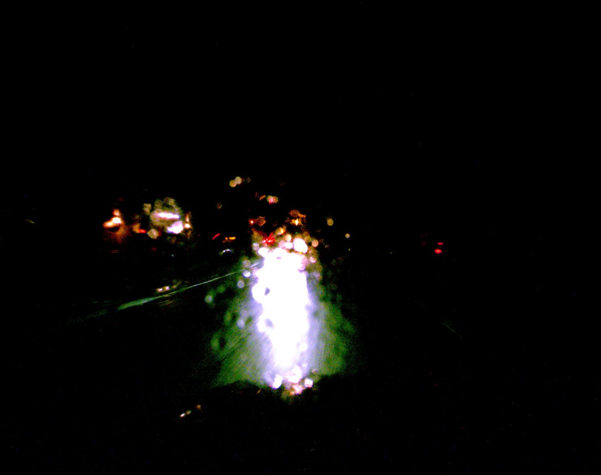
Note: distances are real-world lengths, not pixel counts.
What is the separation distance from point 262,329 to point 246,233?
2301 centimetres

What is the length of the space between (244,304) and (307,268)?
593 inches

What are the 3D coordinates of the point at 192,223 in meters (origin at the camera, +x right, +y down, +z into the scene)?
(-12.01, -1.51, 40.13)

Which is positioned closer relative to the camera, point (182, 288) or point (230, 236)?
point (182, 288)

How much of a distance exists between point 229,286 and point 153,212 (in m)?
23.9

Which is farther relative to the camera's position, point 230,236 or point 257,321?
point 230,236

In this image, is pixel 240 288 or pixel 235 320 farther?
pixel 240 288

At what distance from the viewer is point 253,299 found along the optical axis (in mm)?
10250

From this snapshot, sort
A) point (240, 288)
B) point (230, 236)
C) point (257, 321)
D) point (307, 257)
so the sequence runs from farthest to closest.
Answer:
point (230, 236) > point (307, 257) > point (240, 288) > point (257, 321)

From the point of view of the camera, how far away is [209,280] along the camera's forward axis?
16.2 metres

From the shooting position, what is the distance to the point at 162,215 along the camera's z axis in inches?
1390

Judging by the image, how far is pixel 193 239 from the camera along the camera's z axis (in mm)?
40163

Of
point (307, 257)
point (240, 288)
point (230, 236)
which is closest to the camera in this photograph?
point (240, 288)

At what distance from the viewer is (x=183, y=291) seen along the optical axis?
12.9 m

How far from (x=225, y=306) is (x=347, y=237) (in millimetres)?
36491

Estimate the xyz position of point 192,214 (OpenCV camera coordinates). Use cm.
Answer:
(-1201, -255, 4013)

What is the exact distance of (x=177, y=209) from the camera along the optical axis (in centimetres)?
3757

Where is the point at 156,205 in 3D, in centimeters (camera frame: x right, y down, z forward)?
(-1371, -304, 3476)

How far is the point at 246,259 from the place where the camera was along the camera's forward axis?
99.0 ft

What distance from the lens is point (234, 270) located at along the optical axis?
24050 millimetres

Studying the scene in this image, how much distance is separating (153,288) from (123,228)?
19.9 m

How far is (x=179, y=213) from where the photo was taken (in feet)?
124

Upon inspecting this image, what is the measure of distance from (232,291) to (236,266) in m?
12.0
